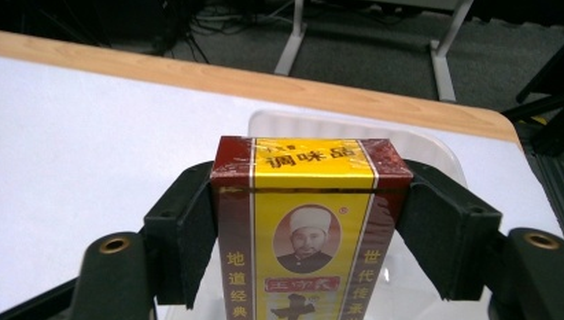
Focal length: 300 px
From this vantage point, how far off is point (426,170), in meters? 0.088 meters
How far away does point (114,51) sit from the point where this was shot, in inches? 16.0 inches
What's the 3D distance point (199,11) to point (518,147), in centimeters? 183.6 centimeters
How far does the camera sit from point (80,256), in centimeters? 22.0 centimeters
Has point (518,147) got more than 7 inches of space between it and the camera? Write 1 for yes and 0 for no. 1
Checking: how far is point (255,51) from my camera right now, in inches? 61.7 inches
